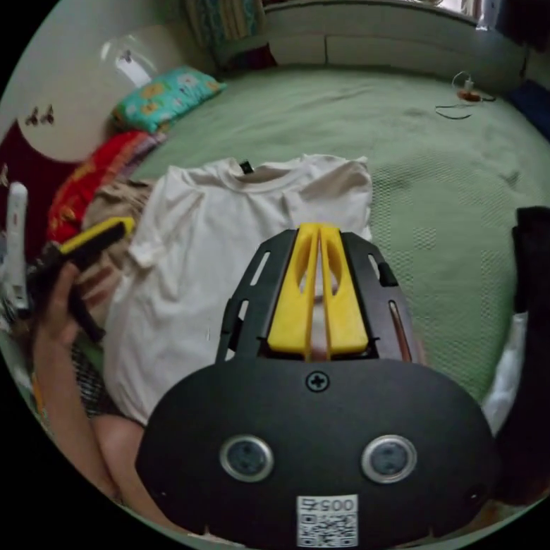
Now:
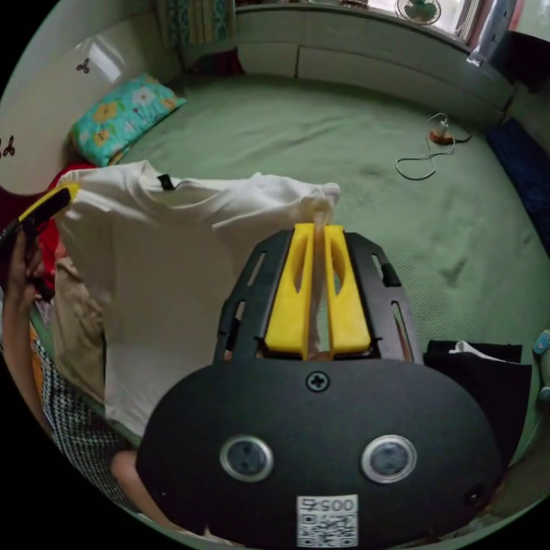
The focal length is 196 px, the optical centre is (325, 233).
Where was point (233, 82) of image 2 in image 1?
[268, 72]
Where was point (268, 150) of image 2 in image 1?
[317, 103]
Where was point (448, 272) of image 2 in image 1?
[508, 178]
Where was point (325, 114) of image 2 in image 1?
[361, 82]
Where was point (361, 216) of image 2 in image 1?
[415, 136]
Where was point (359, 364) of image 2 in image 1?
on the gripper
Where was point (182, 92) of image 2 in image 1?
[222, 81]
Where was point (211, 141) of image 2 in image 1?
[261, 103]
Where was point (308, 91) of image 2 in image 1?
[340, 70]
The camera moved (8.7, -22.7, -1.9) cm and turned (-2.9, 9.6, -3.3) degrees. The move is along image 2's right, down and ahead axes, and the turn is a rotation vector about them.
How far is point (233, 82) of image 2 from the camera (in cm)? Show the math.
In image 1: (268, 72)
Lens distortion: too large to triangulate
Depth: about 90.7 cm
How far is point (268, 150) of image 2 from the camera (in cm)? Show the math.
In image 1: (317, 103)
Lens distortion: too large to triangulate
Depth: about 59.9 cm
